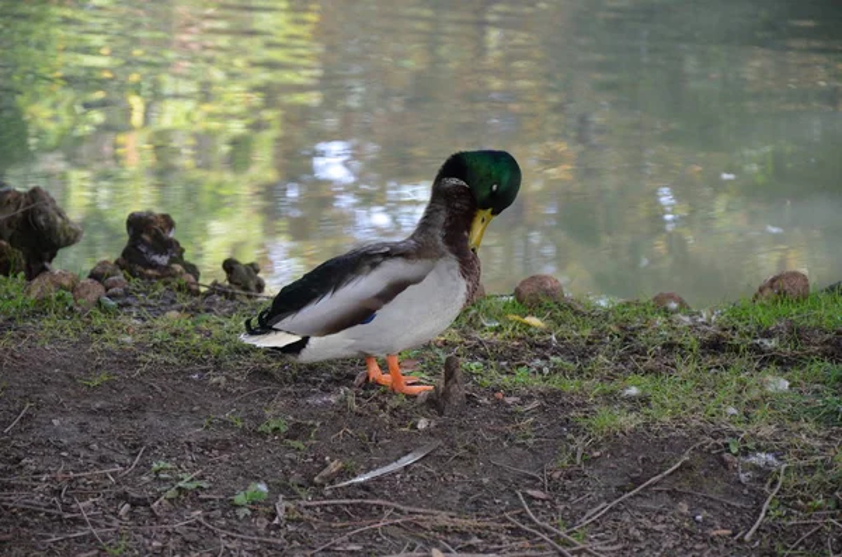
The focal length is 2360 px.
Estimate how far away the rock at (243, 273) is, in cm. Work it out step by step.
Opposite edges: (223, 271), (264, 279)
True size ≈ 17.8 cm
Size in pixels = √((264 - 223)² + (279 - 271)²) = 42 px
Distance from the camera = focal length · true size / size in pixels = 2360 · 17.8 / 42 = 1000.2 cm
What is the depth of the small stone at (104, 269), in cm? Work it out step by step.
Opposite edges: (87, 277), (116, 263)
True size ≈ 14.0 cm
Size in pixels = √((116 - 87)² + (277 - 263)²) = 32 px
Distance from the camera = focal length · true size / size in pixels = 2360 · 14.0 / 32 = 1032.5 cm
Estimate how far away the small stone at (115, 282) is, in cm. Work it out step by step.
Opposite edges: (102, 284), (128, 281)
True size ≈ 10.6 cm
Size in pixels = √((128 - 102)² + (284 - 281)²) = 26 px
Distance from the camera = focal length · true size / size in pixels = 2360 · 10.6 / 26 = 962.2 cm
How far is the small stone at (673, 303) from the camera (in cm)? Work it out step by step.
Opposite edges: (653, 296), (689, 308)
True size ≈ 16.0 cm
Size in pixels = √((689 - 653)² + (308 - 296)²) = 38 px
Distance from the camera = focal length · true size / size in pixels = 2360 · 16.0 / 38 = 993.7 cm
